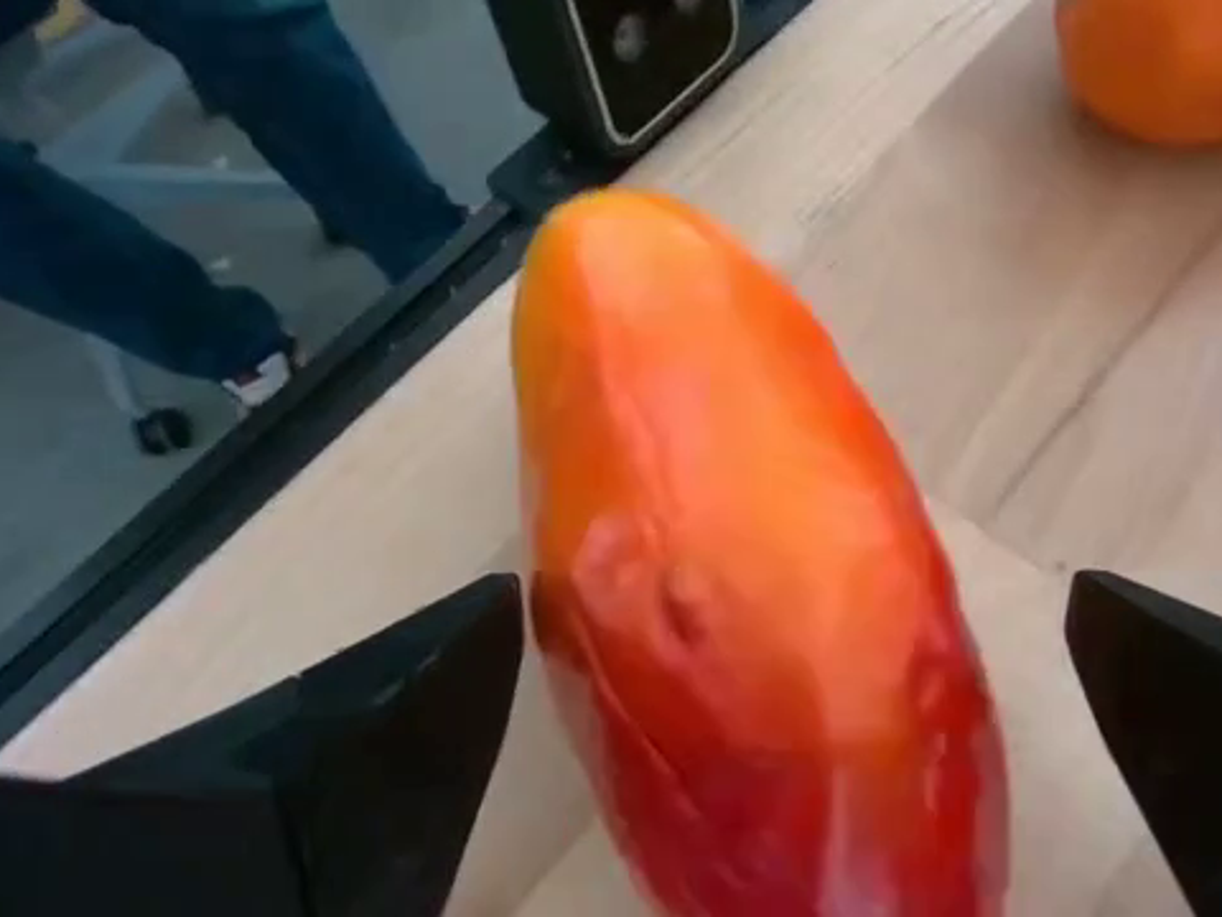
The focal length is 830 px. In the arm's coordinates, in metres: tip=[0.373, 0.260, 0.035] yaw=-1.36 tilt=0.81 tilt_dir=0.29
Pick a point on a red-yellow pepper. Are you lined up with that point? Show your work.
Red-yellow pepper: at (749, 587)
Spot straight below the gripper: (793, 602)
Offset right in the picture: about -0.005 m
Offset up in the picture: about -0.004 m
Picture right, in the arm's axes = (cos(yaw), sin(yaw)) = (cos(-1.36), sin(-1.36)) = (0.209, -0.978)
Picture up, in the arm's axes = (-sin(yaw), cos(yaw)) = (0.978, 0.209)
Move = offset right * picture right + offset up * picture up = -0.005 * (0.209, -0.978) + (-0.004) * (0.978, 0.209) = (-0.005, 0.004) m
Target = tip + move = (0.373, 0.260) + (-0.005, 0.004) = (0.368, 0.264) m
Length of the move = sqrt((-0.005)^2 + 0.004^2) = 0.006 m
Lined up (within 0.02 m)? 0.006 < 0.02, so yes
